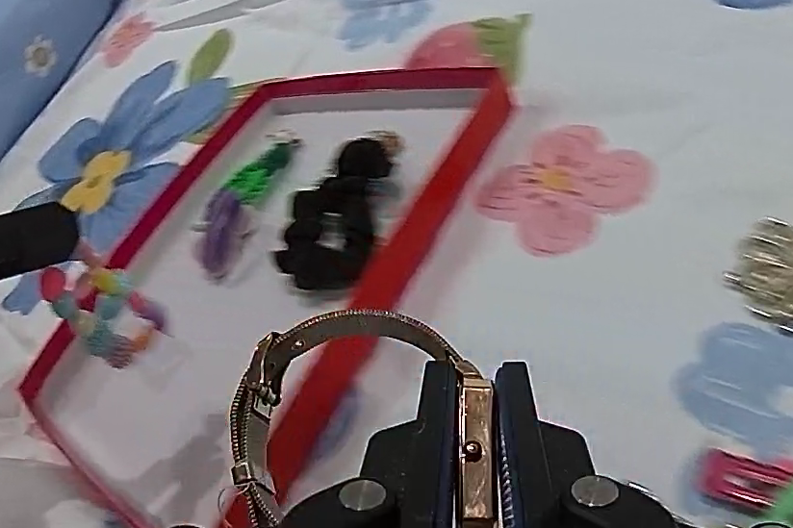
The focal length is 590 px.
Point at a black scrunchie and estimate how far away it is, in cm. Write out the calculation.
Pixel: (319, 265)
Edge pixels: (311, 290), (360, 138)
Size in pixels = √((360 - 311)² + (290 - 138)²) = 160 px
True size ≈ 7.9 cm
Distance = focal length · true size / size in pixels = 590 · 7.9 / 160 = 29.1 cm
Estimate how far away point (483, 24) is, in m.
0.376
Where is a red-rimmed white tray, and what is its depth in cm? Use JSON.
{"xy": [143, 431], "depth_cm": 25.7}
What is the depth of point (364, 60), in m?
0.434
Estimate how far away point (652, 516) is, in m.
0.073
